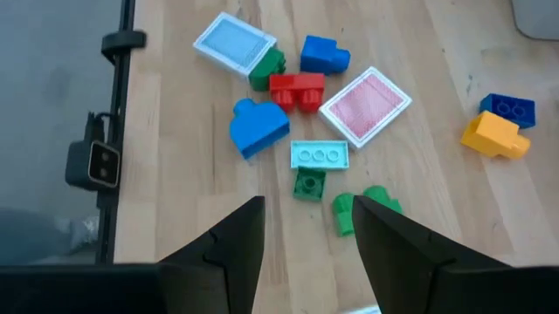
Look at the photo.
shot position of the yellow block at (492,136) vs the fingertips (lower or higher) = higher
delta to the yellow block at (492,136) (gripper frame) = right: 21.2 cm; down: 2.6 cm; forward: 18.9 cm
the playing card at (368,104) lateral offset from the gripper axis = right: 9.0 cm
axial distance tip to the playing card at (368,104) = 23.3 cm
